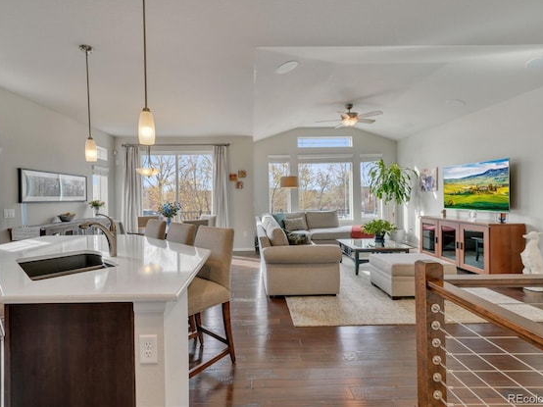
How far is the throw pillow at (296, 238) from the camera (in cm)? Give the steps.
Edge pixels: (287, 238), (309, 238)
Actual size ≈ 29.0 cm
Size in pixels = 309 − 287 = 22 px
Focal length ≈ 290 px
Distance from the camera = focal length × actual size / size in pixels = 290 × 29.0 / 22 = 382.3 cm
